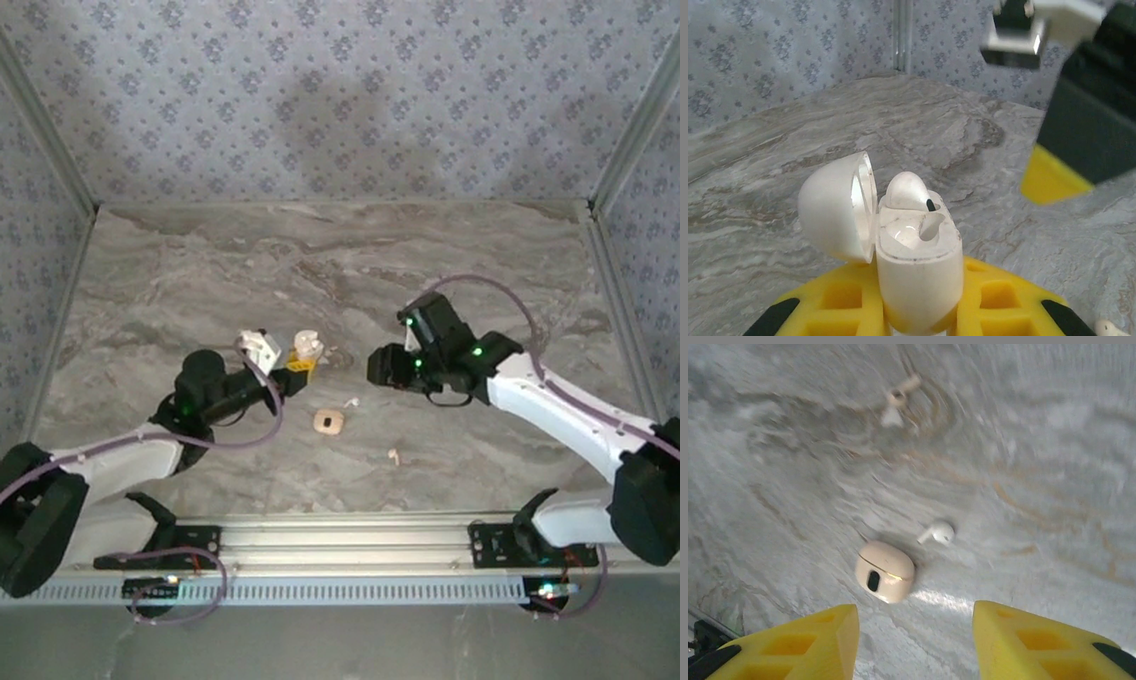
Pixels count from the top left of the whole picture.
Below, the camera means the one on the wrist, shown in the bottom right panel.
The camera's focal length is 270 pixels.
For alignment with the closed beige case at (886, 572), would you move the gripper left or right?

left

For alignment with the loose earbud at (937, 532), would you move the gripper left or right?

right

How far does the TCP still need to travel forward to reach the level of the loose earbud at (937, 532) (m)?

roughly 0.118 m

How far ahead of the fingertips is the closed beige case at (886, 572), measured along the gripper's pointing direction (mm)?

roughly 108 mm

